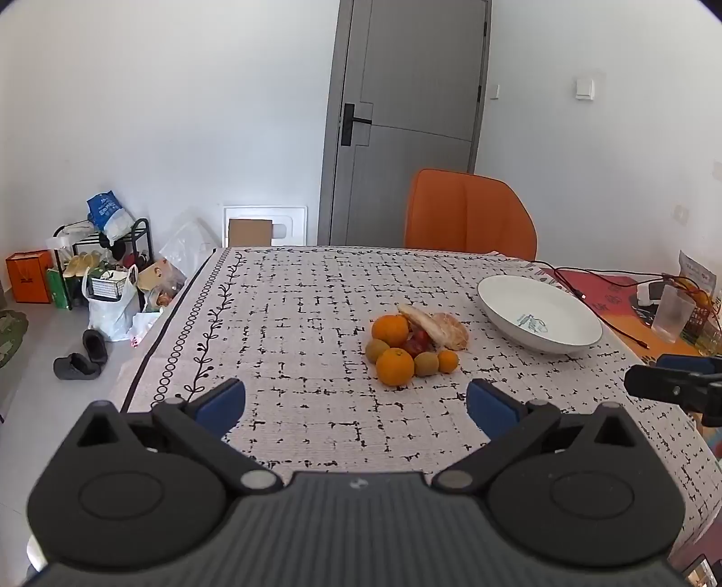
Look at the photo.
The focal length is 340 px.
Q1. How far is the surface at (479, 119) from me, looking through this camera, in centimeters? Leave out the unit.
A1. 167.3

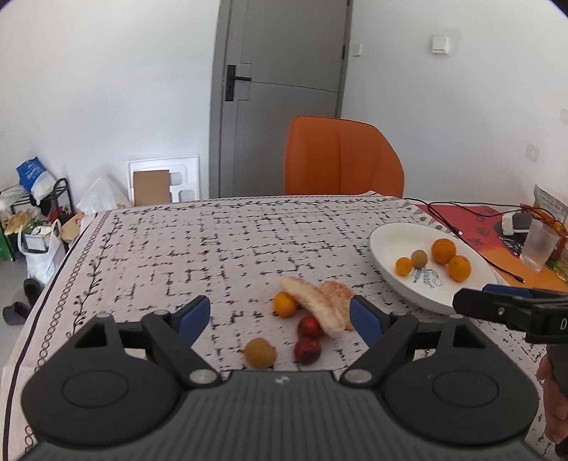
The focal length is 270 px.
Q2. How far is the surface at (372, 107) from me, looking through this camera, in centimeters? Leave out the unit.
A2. 136.2

